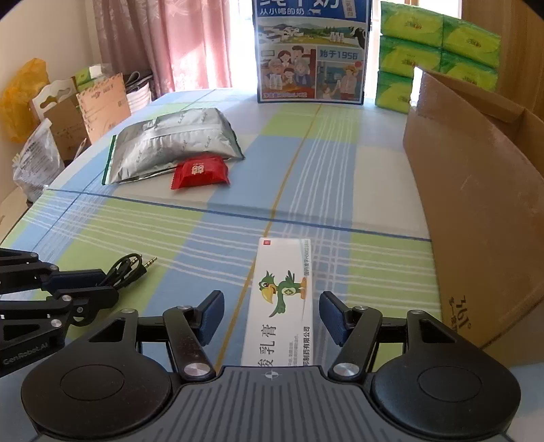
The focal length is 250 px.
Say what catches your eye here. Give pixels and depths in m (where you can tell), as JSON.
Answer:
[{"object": "white ointment box", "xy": [282, 299]}, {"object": "silver foil bag", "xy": [173, 143], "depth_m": 0.287}, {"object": "red snack packet", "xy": [199, 172], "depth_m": 0.266}, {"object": "large open cardboard box", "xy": [476, 190], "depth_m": 0.126}, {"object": "cable", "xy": [126, 267]}, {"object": "blue milk carton", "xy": [311, 51], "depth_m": 0.388}]

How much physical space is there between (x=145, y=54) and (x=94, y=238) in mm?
1607

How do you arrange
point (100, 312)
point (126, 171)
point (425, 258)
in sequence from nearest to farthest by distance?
1. point (100, 312)
2. point (425, 258)
3. point (126, 171)

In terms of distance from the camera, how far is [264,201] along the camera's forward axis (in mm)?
256

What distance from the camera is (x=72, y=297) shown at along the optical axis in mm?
131

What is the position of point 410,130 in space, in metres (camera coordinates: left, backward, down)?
(-0.196, -0.296, -0.147)

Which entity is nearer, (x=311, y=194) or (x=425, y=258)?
(x=425, y=258)

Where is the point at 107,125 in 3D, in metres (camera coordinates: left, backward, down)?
(0.790, -0.968, -0.531)

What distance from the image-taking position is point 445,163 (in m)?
0.18

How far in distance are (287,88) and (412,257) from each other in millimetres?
411

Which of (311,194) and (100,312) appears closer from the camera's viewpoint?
(100,312)

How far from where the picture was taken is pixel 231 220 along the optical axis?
0.24 metres

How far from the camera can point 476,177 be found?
0.411 ft

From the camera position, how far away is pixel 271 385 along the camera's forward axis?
52 millimetres

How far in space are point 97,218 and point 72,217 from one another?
0.177 feet

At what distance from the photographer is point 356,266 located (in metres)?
0.20

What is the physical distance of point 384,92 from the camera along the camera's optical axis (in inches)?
17.05

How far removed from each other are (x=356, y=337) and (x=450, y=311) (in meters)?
0.13
